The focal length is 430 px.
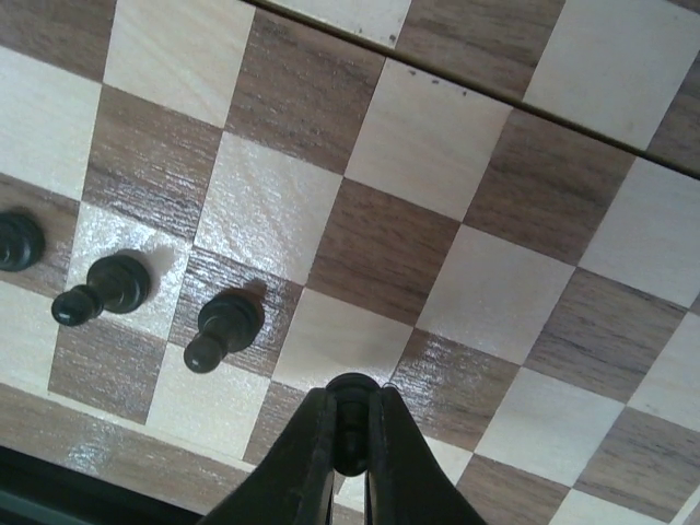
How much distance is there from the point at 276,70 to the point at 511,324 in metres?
0.085

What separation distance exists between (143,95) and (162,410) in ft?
0.284

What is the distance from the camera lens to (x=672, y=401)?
0.113 metres

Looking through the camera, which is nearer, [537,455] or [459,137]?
[459,137]

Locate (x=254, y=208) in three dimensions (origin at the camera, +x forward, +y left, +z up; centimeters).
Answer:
(10.6, 2.4, 1.3)

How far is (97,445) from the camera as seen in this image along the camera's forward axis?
0.426 ft

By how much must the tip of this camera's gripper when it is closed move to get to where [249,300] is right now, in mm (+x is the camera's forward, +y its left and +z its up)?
(18, 28, 24)

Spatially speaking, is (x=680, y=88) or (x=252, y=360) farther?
(x=252, y=360)

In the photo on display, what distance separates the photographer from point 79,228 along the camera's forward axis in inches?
4.37

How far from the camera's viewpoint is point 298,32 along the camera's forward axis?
0.095 metres

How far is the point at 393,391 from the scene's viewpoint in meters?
0.089

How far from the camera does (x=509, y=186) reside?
10.1 centimetres

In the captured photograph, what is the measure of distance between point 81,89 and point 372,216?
0.249ft

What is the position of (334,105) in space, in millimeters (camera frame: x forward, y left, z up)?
(99, 4, 36)

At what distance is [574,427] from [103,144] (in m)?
0.144

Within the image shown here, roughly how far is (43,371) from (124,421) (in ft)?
0.090

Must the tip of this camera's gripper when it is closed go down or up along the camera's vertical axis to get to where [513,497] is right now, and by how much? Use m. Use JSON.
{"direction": "down", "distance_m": 0.035}

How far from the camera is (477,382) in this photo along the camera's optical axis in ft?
0.379

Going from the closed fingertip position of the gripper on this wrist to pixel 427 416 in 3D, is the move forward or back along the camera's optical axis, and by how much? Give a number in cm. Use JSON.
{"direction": "forward", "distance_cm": 2.4}

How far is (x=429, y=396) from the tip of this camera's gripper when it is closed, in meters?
0.030

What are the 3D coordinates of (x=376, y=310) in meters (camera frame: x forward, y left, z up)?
(0.112, -0.007, -0.013)

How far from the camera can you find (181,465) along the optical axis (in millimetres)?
130

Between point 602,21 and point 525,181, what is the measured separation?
0.036m

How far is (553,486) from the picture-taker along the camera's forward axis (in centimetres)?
12.3

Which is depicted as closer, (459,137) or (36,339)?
(459,137)
